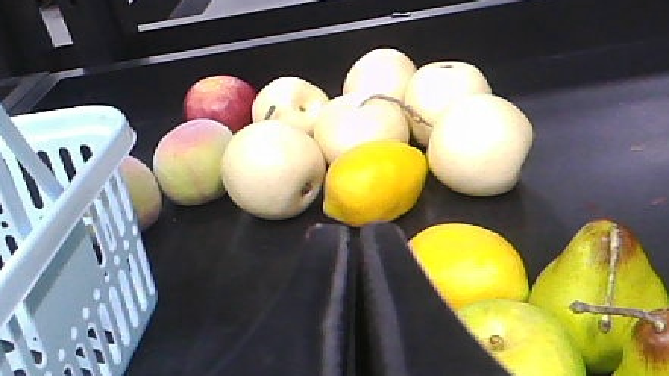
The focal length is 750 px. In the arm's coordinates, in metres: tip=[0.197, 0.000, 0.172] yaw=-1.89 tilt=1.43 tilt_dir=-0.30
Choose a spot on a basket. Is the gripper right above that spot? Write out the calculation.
Basket: at (12, 294)
Going straight down, the gripper lands: below the picture
Offset right in the picture ≈ -0.182 m
Offset up in the picture ≈ 0.178 m
Picture right, in the arm's axes = (cos(yaw), sin(yaw)) = (cos(-1.89), sin(-1.89)) = (-0.314, -0.949)
Picture up, in the arm's axes = (-sin(yaw), cos(yaw)) = (0.949, -0.314)
Move = offset right × picture right + offset up × picture up = -0.182 × (-0.314, -0.949) + 0.178 × (0.949, -0.314) = (0.226, 0.117) m
Target = tip + move = (0.197, 0.000) + (0.226, 0.117) = (0.423, 0.117) m
Length of the move = √(0.226² + 0.117²) = 0.254 m
Lined up (within 0.02 m)? 0.254 ≥ 0.02, so no
